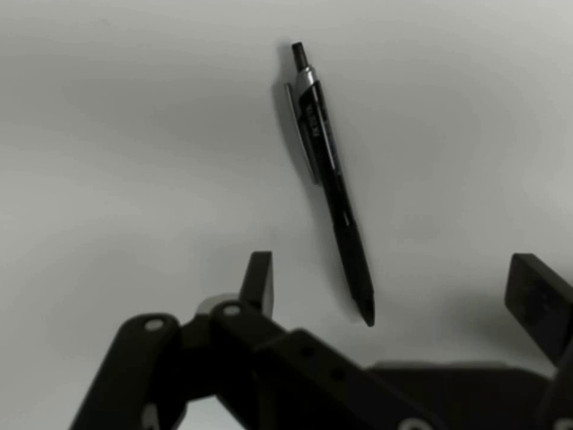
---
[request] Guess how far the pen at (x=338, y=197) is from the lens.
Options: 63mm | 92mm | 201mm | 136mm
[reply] 201mm
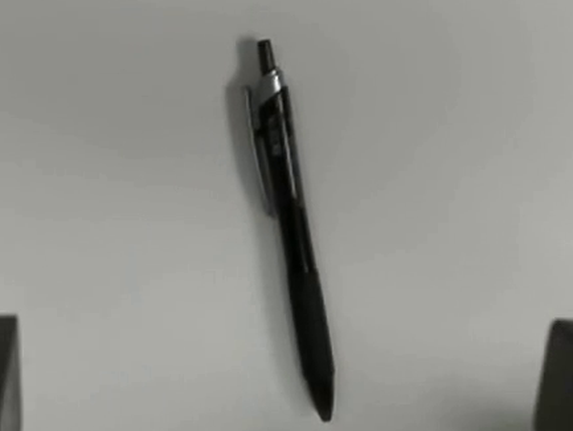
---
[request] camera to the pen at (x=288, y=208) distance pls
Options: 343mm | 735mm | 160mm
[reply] 343mm
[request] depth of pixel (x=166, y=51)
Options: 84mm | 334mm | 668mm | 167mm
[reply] 334mm
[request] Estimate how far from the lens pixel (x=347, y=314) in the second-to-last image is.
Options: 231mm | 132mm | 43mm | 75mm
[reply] 231mm
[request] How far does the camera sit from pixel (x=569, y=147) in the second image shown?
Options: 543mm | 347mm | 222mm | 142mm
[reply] 347mm
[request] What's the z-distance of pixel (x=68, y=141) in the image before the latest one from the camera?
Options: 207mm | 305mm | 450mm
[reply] 207mm
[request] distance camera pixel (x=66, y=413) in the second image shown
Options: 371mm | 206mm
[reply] 371mm
